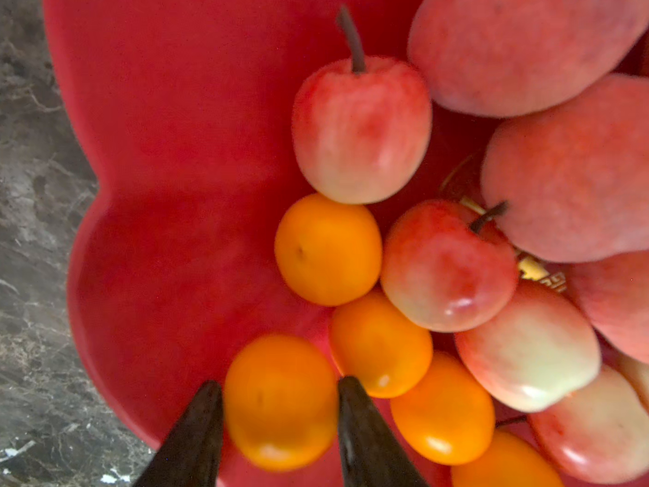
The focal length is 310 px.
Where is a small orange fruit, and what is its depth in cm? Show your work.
Pixel: (445, 418)
Edges: (415, 449), (478, 383)
Size in the image = √((478 − 415)² + (449 − 383)²) = 91 px
Real size ≈ 3.1 cm
Depth = focal length × real size / size in the image = 310 × 3.1 / 91 = 10.6 cm
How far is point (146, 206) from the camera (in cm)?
7.2
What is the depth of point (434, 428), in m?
0.103
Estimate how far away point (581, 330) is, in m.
0.085
